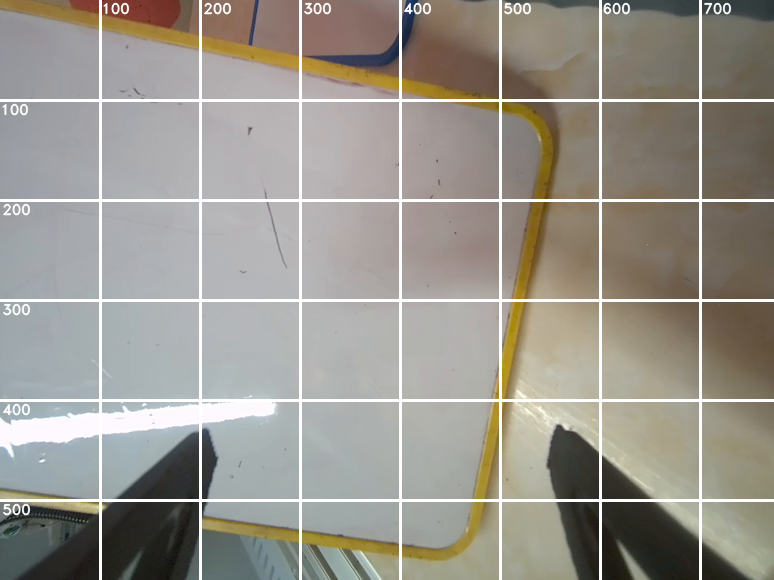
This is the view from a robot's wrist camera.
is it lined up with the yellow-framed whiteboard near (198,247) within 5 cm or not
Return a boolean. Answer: False
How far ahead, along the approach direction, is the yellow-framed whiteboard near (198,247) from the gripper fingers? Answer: 8.3 cm
